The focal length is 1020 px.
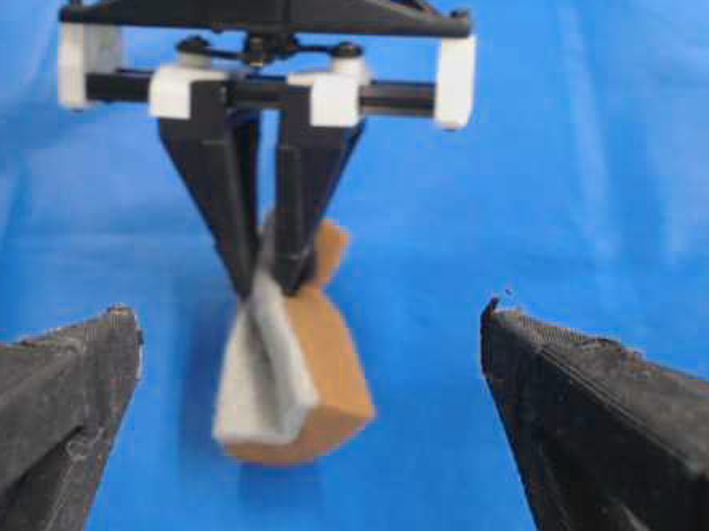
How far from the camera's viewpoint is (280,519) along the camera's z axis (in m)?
0.36

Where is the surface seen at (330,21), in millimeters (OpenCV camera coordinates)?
(-7, -74, 311)

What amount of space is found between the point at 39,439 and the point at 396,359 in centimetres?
28.6

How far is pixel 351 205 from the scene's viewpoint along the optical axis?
0.45 meters

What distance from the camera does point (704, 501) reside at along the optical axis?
3.62 inches

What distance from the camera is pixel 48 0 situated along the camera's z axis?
0.54 metres

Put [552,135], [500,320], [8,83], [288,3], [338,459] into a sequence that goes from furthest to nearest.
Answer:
[8,83], [552,135], [338,459], [288,3], [500,320]

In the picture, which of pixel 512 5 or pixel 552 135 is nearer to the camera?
pixel 552 135

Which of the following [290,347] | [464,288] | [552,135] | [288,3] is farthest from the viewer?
[552,135]

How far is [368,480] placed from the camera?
1.215 feet

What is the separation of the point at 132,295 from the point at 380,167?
0.12 meters

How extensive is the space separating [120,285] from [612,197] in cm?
21.3

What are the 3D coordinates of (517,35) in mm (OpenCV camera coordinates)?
(79, -112, 506)

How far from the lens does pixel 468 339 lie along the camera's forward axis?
404 millimetres

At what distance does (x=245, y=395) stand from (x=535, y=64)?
9.11 inches

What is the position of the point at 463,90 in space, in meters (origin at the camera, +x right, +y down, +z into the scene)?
(0.033, -0.053, 0.313)

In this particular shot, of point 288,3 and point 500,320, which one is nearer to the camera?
point 500,320

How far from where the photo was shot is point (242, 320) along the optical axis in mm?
374

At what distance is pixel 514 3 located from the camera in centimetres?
52.0

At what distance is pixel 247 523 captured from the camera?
36.2 cm

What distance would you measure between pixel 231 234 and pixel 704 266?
0.638 feet

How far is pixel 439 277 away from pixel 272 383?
9.9 centimetres
